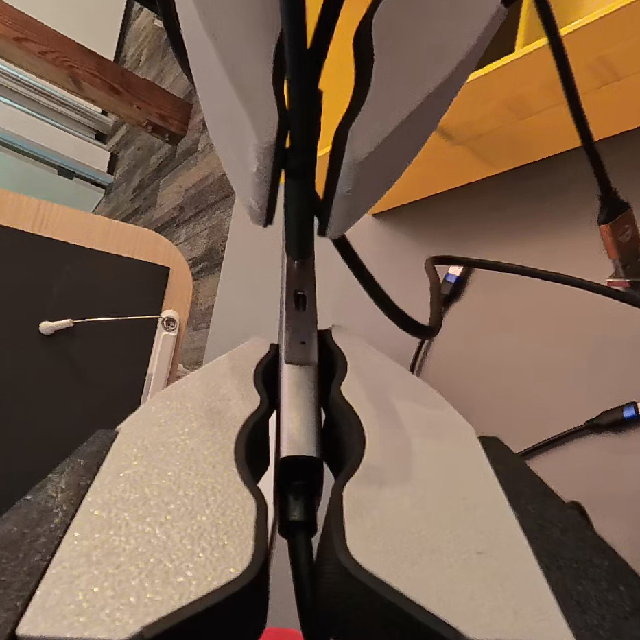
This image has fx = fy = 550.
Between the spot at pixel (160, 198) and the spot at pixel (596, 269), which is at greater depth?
The spot at pixel (160, 198).
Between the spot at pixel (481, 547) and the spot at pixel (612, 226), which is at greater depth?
The spot at pixel (612, 226).
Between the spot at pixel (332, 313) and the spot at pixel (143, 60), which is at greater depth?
The spot at pixel (143, 60).
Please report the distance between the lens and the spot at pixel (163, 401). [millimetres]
99 mm.
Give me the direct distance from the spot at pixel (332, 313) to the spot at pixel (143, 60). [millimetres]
4476 mm.
